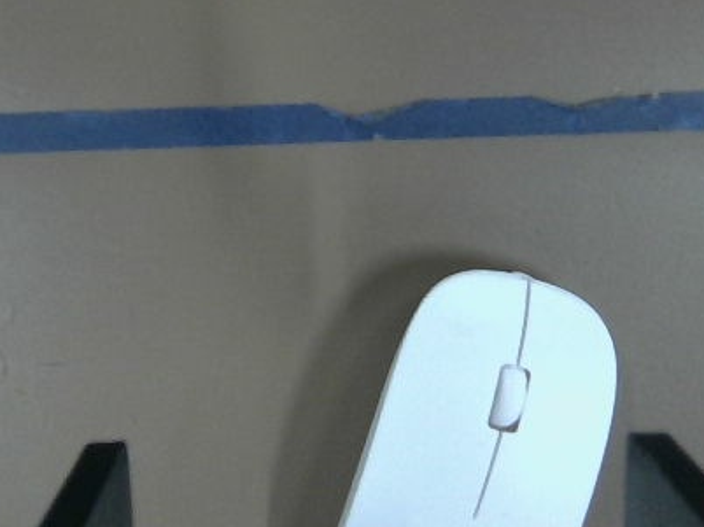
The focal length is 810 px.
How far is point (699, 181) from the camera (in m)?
0.207
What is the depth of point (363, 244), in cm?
20.5
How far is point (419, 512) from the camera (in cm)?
19.5
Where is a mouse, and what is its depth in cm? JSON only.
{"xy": [473, 485], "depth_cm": 19.4}
